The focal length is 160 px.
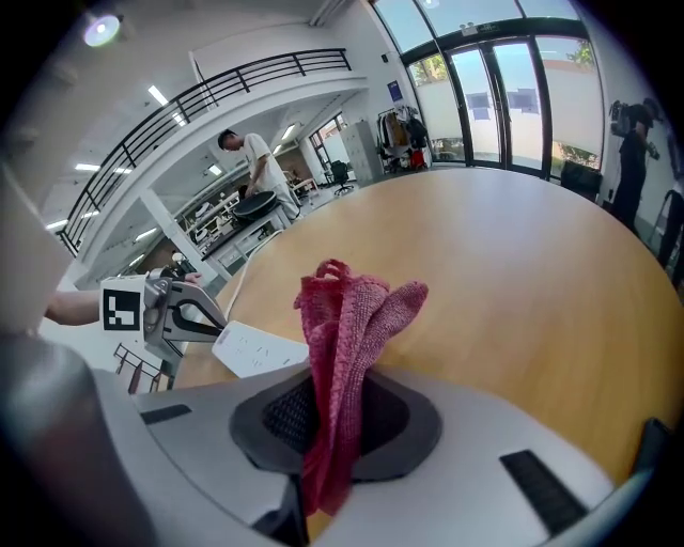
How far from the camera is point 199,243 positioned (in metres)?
2.904

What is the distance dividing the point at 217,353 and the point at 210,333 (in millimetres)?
52

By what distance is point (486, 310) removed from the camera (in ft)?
0.388

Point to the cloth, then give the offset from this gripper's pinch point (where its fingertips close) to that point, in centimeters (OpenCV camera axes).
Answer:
[354,321], offset (1.6, -3.1, -2.0)

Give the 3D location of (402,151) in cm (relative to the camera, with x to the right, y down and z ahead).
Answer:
(146.7, -298.2, 297.0)

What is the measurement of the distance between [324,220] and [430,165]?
4271mm

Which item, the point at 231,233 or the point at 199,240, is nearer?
the point at 231,233

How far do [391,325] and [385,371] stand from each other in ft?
0.090

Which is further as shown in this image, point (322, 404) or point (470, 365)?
point (470, 365)

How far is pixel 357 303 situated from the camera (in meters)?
0.090

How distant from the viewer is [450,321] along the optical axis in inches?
5.05

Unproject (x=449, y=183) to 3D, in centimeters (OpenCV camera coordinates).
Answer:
(30.3, -26.7, 35.0)

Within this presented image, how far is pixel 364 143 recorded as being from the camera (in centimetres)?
331.7

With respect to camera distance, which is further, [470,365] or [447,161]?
[447,161]

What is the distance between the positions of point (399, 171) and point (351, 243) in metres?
4.354

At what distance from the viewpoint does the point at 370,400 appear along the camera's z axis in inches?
2.90

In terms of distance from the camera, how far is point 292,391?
0.065 m

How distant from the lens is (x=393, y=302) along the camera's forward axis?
0.097 metres
